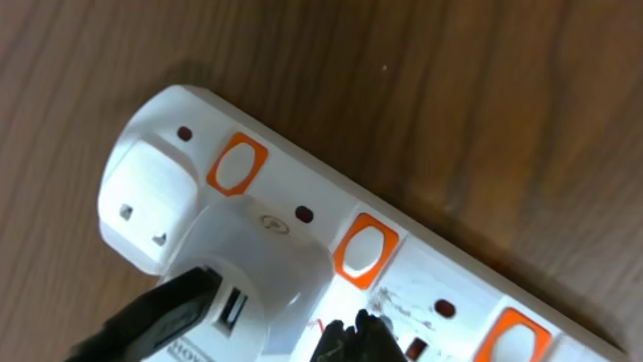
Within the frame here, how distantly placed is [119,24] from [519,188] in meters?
0.180

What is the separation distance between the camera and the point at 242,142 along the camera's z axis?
0.155 metres

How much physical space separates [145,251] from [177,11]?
100 mm

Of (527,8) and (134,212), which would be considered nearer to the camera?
(527,8)

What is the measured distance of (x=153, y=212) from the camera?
0.532 feet

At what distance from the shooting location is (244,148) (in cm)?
15.5

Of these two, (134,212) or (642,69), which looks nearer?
(642,69)

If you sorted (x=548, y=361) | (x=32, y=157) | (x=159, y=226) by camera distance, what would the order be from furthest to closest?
(x=32, y=157), (x=159, y=226), (x=548, y=361)

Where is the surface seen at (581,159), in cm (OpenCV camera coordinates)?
(8.3, -0.7, 13.2)

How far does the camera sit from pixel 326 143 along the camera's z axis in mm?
165

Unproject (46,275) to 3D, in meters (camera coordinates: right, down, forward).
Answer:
(-0.147, 0.051, 0.234)

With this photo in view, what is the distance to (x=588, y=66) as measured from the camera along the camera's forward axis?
12.9 cm

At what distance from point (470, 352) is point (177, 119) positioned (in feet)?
0.423

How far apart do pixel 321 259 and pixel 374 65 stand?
0.241ft

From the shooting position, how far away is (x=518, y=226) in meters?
0.141

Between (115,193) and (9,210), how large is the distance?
0.375 feet

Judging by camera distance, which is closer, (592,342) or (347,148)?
(592,342)

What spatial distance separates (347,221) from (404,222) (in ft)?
0.065

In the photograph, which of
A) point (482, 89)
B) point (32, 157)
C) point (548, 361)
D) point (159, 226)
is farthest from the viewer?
point (32, 157)

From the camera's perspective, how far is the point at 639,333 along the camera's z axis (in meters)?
0.130

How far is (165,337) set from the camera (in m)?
0.107

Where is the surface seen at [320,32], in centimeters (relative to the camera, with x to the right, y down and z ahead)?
(0.0, -5.5, 16.2)

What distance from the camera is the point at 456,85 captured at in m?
0.145
